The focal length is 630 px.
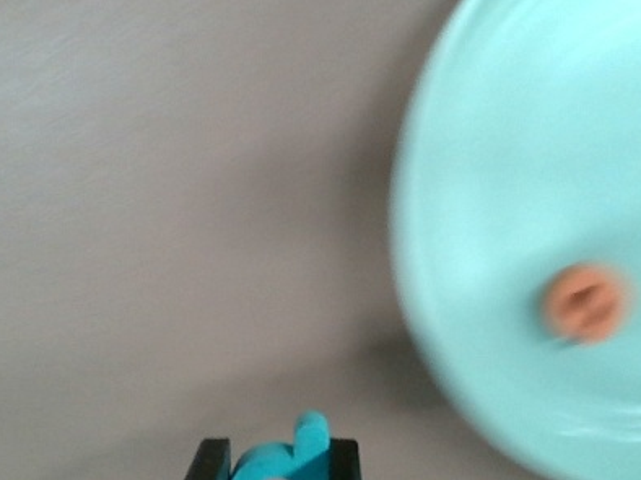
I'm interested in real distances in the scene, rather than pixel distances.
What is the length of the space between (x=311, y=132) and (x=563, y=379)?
12.0 cm

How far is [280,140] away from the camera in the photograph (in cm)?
20.2

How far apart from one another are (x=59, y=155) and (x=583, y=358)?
7.34 inches

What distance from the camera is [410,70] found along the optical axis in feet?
0.655

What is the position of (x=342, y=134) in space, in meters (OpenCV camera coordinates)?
(0.007, -0.034, 0.202)

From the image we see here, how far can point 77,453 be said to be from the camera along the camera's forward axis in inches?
8.67

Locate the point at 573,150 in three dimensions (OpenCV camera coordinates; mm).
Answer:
(81, -29, 201)

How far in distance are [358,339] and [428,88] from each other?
89 mm

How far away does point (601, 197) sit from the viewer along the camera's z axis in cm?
20.5

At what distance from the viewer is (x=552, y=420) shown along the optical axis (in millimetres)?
211

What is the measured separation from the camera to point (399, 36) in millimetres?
197

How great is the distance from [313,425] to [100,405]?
0.095 metres

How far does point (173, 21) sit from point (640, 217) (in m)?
0.163

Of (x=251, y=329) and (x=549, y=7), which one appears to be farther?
(x=251, y=329)

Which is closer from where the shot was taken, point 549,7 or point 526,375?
point 549,7

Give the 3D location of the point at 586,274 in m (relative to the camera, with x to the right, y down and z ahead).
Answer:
(0.087, 0.011, 0.205)

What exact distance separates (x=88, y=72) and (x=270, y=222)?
73 mm

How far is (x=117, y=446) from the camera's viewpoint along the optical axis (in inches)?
8.68

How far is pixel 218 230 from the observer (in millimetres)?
207

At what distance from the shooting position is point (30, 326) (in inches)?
8.29
